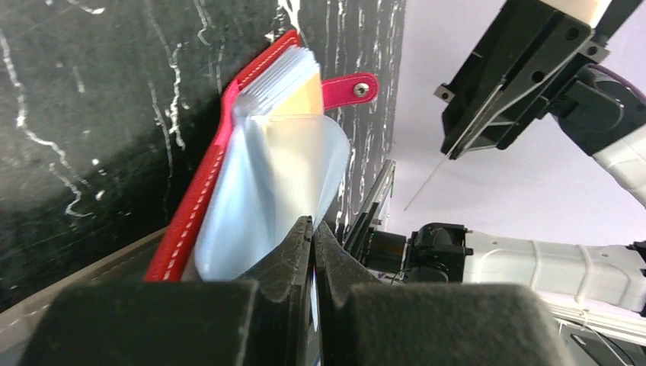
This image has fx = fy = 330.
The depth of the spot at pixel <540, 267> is 40.7 cm.
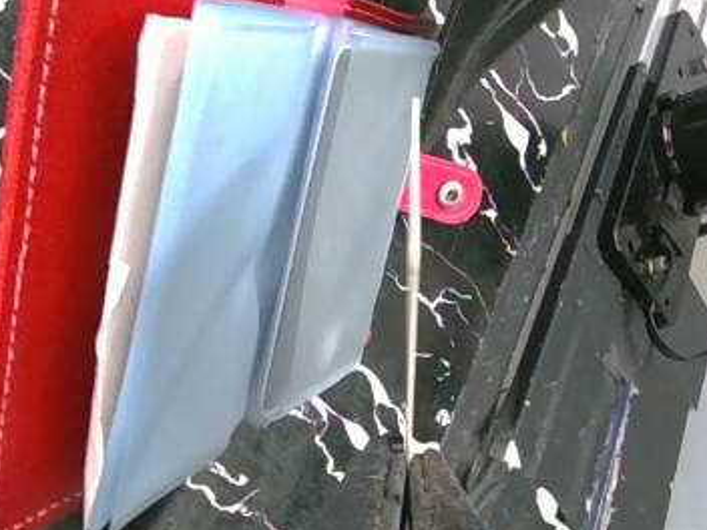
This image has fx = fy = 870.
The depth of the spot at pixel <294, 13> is 16.5 cm.
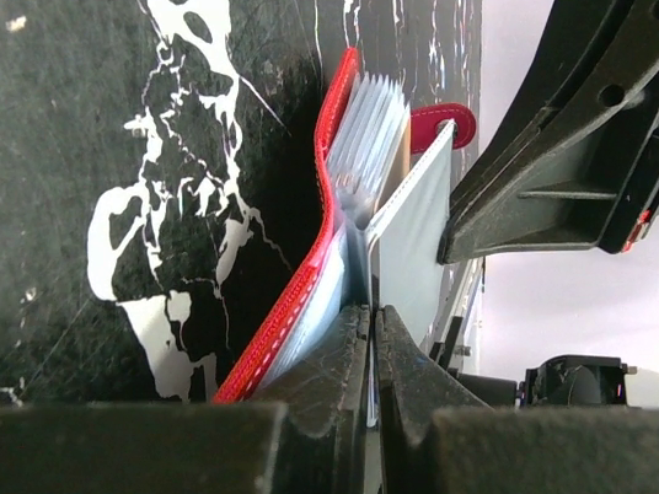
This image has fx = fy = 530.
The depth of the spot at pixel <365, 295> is 13.4 cm.
